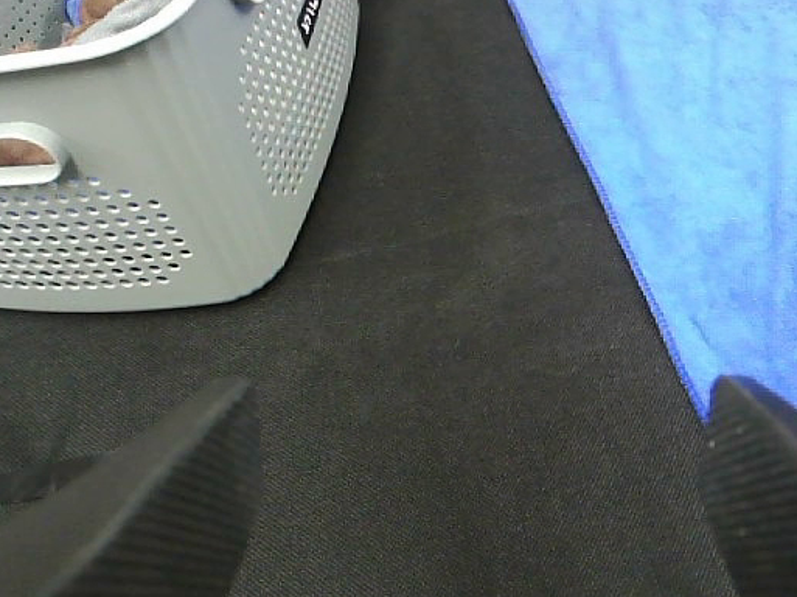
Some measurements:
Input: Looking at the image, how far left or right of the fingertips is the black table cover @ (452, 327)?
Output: 1.1 cm to the left
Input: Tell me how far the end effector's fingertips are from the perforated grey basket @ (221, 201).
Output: approx. 28.5 cm
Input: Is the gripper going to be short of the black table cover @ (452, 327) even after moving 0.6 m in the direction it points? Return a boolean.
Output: false
